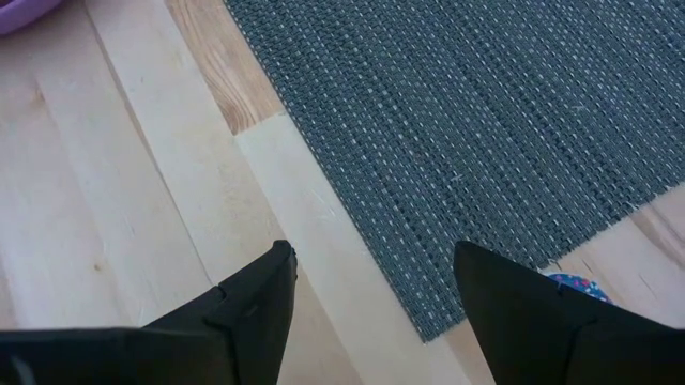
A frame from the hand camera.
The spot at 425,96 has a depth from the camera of 19.1 centimetres.
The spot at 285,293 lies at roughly 9.1 centimetres from the camera.
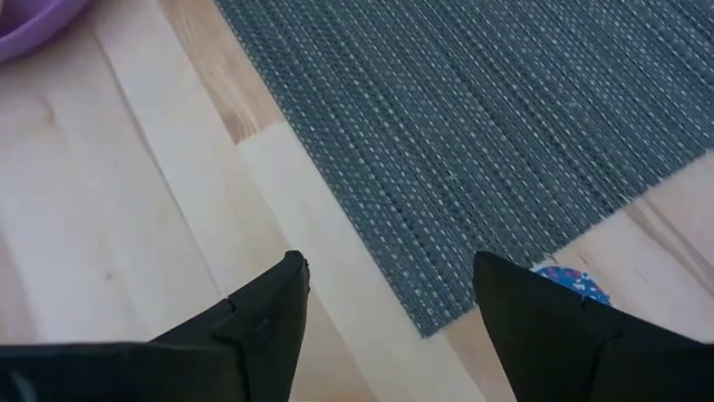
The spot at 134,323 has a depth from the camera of 18.7 centimetres.
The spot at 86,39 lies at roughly 23.0 centimetres from the camera.
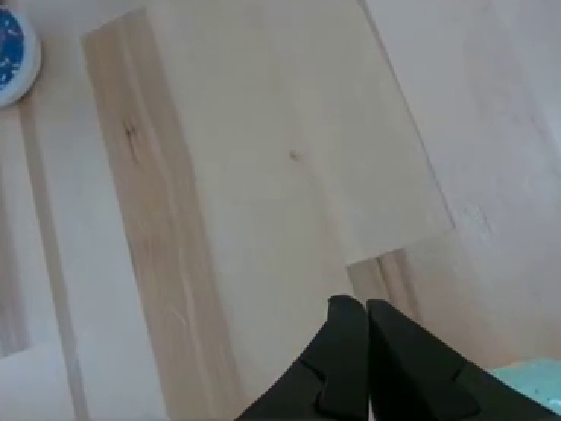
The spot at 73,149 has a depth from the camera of 24.3 centimetres.
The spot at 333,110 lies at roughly 20.2 centimetres from the camera.
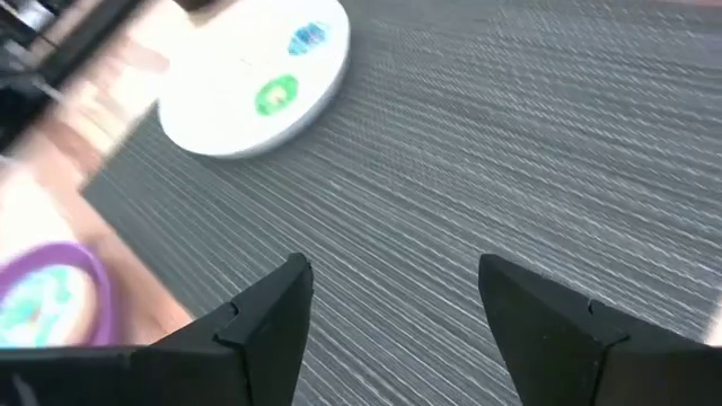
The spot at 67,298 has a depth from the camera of 27.3 centimetres.
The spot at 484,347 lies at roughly 19.4 centimetres from the camera.
